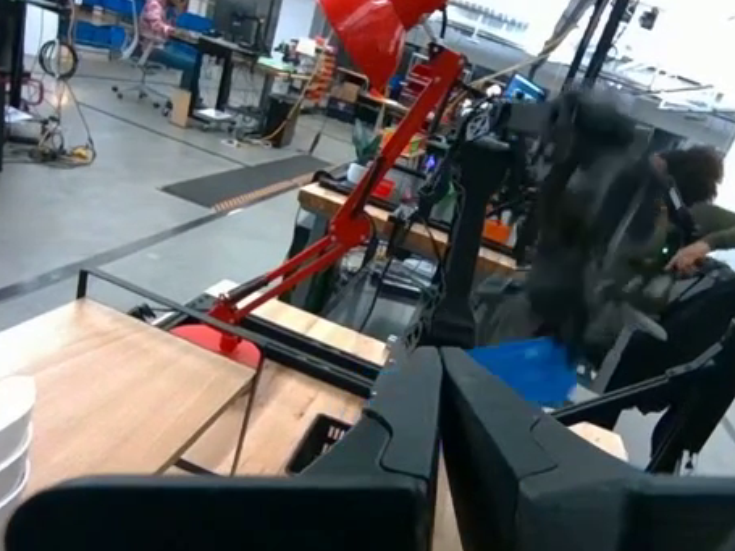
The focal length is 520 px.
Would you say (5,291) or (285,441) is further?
(5,291)

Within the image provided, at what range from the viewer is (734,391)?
649mm

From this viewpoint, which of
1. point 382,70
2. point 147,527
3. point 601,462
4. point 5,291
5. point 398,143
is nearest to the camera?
point 147,527

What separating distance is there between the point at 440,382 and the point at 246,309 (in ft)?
2.260

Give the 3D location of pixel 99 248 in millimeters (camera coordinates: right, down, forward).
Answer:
(-1428, -147, 2874)

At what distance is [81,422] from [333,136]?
569.2 cm

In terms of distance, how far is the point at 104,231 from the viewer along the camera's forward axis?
10.015 ft

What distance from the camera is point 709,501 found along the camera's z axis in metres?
0.033

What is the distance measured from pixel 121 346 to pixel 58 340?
0.051 meters

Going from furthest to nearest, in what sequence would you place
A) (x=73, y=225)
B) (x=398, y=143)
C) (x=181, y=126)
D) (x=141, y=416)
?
(x=181, y=126), (x=73, y=225), (x=398, y=143), (x=141, y=416)

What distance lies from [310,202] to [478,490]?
1.887 meters

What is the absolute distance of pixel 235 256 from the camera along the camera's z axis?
3203mm

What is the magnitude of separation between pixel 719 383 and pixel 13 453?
74.5 cm

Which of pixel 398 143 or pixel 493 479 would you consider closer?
pixel 493 479

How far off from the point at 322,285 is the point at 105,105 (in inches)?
165.12

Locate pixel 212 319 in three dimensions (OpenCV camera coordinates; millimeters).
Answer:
(-206, 58, 713)

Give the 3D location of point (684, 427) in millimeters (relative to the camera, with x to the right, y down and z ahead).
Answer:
(433, 208, 683)

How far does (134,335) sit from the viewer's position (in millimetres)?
514

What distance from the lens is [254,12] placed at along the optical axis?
4990mm

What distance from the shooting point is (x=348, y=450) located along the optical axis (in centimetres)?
6.3

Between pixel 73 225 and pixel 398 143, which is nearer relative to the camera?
pixel 398 143

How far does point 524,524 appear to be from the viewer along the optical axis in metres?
0.057

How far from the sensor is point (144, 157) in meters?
4.539
